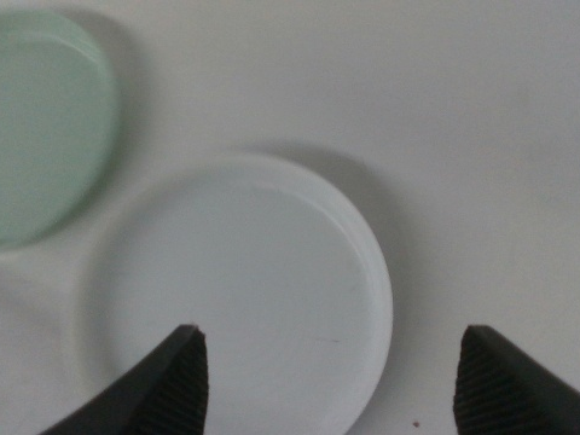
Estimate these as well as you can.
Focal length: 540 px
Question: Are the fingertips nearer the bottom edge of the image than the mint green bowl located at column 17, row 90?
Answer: Yes.

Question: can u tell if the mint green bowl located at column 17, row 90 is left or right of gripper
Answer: Left, I think.

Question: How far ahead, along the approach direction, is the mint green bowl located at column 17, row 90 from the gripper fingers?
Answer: Around 0.312 meters forward.

